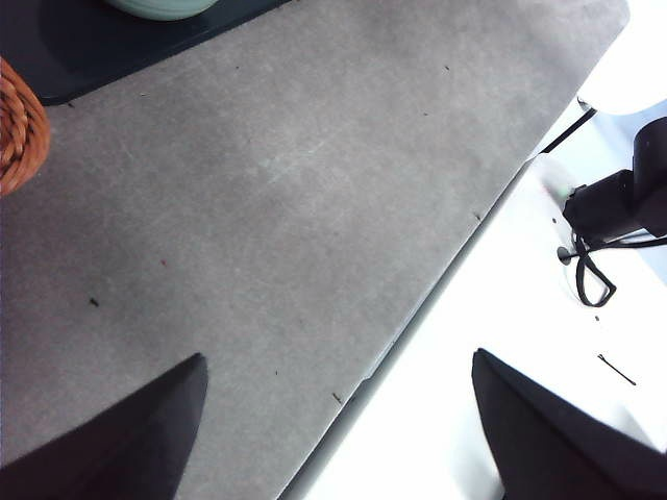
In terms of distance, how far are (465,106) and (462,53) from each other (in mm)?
68

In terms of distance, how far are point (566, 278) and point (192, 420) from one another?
0.430 meters

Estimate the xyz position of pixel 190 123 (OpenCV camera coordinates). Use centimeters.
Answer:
(-10.2, -8.6, 32.2)

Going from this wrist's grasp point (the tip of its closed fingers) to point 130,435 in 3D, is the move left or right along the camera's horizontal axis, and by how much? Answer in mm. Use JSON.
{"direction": "left", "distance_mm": 39}

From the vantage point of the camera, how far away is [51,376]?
242 mm

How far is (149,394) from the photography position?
0.320 ft

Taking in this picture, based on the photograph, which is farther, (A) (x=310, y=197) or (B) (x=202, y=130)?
(A) (x=310, y=197)

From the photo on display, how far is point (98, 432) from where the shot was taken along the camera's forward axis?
8.3 cm

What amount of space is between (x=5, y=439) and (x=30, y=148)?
0.453 ft

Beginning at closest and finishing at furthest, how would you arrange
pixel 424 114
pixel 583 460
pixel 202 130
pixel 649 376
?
pixel 583 460 → pixel 202 130 → pixel 424 114 → pixel 649 376

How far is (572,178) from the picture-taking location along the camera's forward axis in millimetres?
519

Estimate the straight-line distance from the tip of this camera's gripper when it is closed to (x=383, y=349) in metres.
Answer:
0.223

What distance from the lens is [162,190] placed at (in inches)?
11.75

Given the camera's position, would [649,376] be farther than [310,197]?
Yes

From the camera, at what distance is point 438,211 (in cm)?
41.0

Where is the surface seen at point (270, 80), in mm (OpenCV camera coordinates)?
(-55, -131, 366)

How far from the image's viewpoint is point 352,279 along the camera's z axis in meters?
0.347

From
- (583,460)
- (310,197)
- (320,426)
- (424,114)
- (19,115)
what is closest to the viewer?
(583,460)

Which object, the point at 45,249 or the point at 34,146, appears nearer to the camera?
the point at 34,146

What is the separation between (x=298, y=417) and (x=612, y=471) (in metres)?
0.246

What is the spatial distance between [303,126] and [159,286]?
0.167m

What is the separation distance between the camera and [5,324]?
0.784 feet

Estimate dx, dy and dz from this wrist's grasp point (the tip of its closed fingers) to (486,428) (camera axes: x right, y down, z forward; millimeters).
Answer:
(33, 12, -11)

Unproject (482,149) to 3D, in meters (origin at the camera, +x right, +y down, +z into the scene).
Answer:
(0.138, -0.099, 0.466)

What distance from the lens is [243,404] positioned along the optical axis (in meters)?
0.283

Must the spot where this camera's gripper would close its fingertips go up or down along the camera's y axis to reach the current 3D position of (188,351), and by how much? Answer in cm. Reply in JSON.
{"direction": "down", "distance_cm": 2.9}
